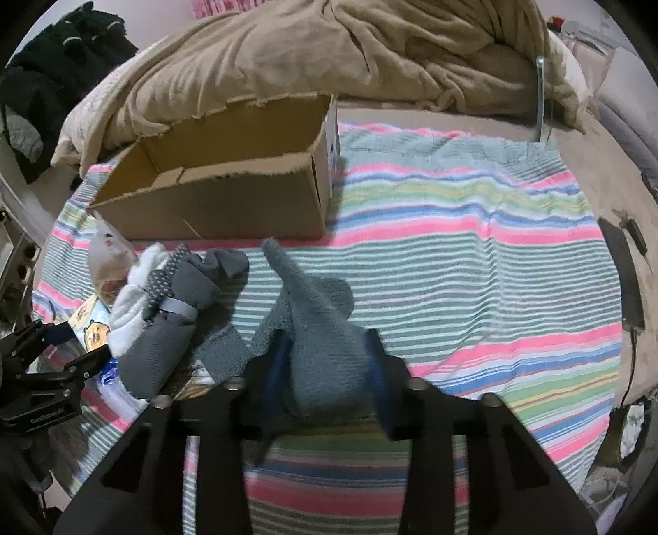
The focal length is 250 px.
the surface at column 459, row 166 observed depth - 0.219 m.
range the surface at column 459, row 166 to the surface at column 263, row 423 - 0.267 m.
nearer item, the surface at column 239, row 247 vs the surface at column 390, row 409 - The surface at column 390, row 409.
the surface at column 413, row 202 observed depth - 0.180 m.
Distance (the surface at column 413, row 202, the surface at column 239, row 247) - 0.138 m.
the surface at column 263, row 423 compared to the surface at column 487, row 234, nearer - The surface at column 263, row 423.
